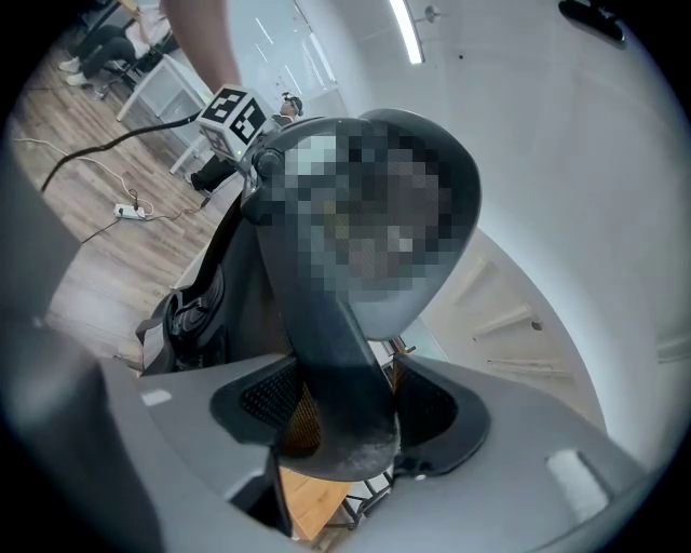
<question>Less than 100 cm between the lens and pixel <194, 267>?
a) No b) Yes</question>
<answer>b) Yes</answer>
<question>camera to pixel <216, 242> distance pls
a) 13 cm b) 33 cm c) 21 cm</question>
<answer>b) 33 cm</answer>
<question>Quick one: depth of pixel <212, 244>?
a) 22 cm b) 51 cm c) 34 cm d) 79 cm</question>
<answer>c) 34 cm</answer>
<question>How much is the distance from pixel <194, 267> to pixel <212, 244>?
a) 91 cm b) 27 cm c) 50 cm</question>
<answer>c) 50 cm</answer>
